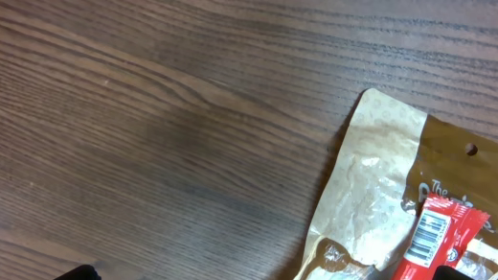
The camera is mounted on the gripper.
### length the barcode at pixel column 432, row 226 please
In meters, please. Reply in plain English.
0.032 m, roughly.

